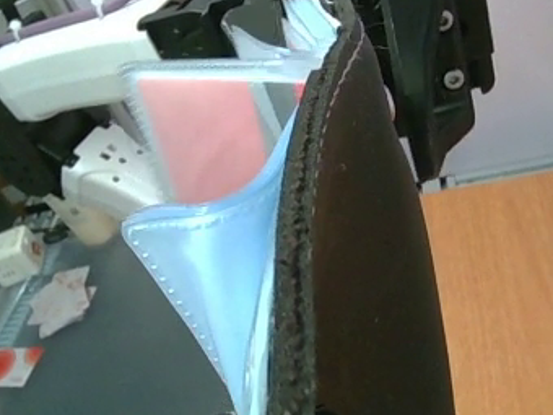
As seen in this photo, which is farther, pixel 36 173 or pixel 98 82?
pixel 36 173

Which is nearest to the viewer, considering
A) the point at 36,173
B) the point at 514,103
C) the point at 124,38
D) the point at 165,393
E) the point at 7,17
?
the point at 124,38

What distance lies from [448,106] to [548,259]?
1.506 feet

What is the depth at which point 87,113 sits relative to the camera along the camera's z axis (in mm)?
520

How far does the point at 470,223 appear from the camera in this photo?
27.26 inches

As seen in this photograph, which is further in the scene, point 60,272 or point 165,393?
point 60,272

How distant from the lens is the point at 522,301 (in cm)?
59.5

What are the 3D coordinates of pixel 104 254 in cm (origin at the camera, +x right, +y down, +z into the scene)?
(-23.3, 6.4, 86.4)

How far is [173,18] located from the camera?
0.346 metres

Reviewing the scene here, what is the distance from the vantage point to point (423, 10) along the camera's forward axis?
19.3cm

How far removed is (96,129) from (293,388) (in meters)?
0.489

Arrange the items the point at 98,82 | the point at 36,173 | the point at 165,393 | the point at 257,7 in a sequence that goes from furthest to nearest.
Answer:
the point at 165,393 → the point at 36,173 → the point at 98,82 → the point at 257,7

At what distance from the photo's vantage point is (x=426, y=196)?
2.454 ft

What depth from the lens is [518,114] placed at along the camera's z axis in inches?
29.91

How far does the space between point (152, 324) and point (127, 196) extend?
0.876 ft

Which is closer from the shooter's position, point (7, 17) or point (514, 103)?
point (514, 103)

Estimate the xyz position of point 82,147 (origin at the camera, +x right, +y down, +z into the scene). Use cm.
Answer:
(-15.7, -4.8, 51.5)

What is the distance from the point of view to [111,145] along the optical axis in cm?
52.3

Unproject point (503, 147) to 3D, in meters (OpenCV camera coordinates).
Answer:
(0.279, -0.074, 0.792)

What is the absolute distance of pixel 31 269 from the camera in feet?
2.842

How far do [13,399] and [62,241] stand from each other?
261 mm

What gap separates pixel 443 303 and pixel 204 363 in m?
0.252

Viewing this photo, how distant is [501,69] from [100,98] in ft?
1.572
